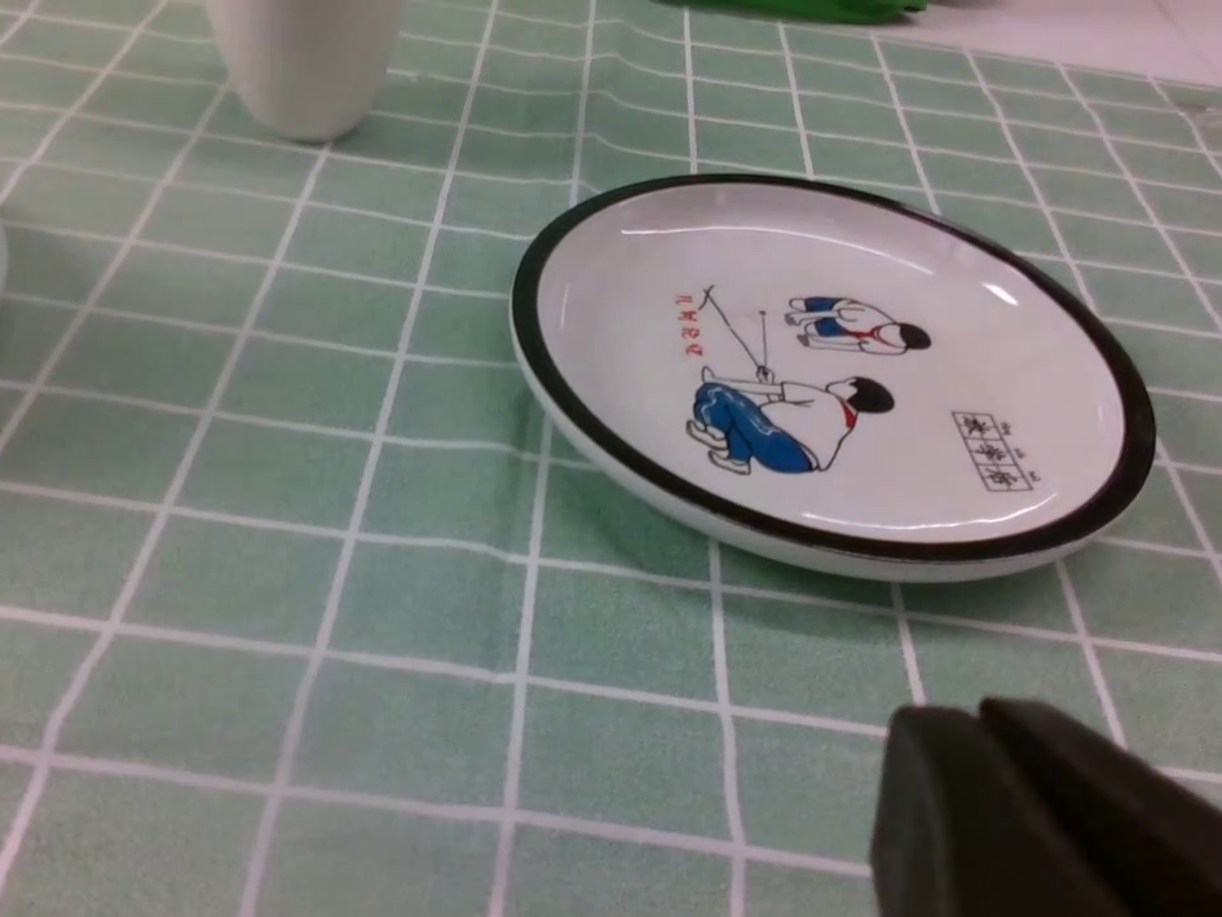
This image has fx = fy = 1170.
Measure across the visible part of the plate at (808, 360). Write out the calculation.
Actual span ≈ 19.1 cm
Opposite edges: (513, 292), (1149, 466)
Span in pixels = √((1149 − 513)² + (466 − 292)²) = 659 px
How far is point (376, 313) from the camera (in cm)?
38.1
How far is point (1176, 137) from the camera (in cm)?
56.0
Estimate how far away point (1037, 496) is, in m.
0.341
